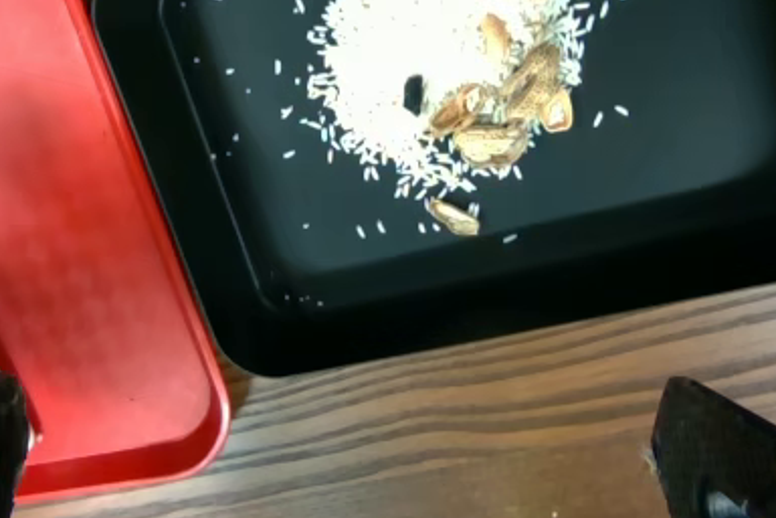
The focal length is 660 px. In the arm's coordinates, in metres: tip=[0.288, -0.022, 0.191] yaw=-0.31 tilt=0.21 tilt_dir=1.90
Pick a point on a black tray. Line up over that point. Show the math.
Black tray: at (734, 189)
Going straight down, the gripper lands at: (399, 132)
Error right in the picture ≈ 0.140 m
Error up in the picture ≈ -0.019 m
Picture right, in the arm's axes = (cos(yaw), sin(yaw)) = (cos(-0.31), sin(-0.31)) = (0.952, -0.305)
Picture up, in the arm's axes = (-sin(yaw), cos(yaw)) = (0.305, 0.952)
Move = error right * picture right + error up * picture up = 0.140 * (0.952, -0.305) + (-0.019) * (0.305, 0.952) = (0.127, -0.061) m
Goal = tip + move = (0.288, -0.022) + (0.127, -0.061) = (0.415, -0.083) m
Distance to move = sqrt(0.127^2 + (-0.061)^2) = 0.141 m
Lined up to begin with (within 0.02 m)? 0.141 >= 0.02, so no
